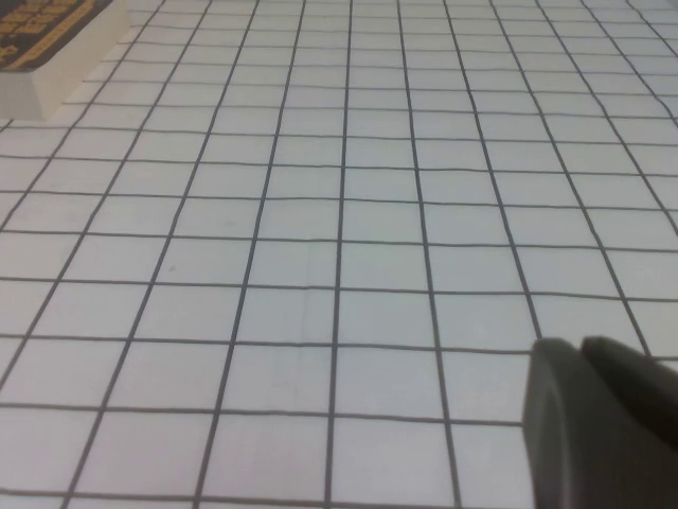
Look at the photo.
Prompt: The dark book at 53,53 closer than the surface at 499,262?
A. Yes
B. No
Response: B

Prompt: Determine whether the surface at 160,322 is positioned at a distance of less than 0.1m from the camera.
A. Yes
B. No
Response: B

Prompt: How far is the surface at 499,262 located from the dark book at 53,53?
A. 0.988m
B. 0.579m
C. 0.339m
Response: C

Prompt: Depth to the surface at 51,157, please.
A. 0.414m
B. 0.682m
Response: A

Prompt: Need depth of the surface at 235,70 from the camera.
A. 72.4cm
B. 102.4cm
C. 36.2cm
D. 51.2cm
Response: D

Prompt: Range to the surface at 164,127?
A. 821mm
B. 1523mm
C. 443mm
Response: C

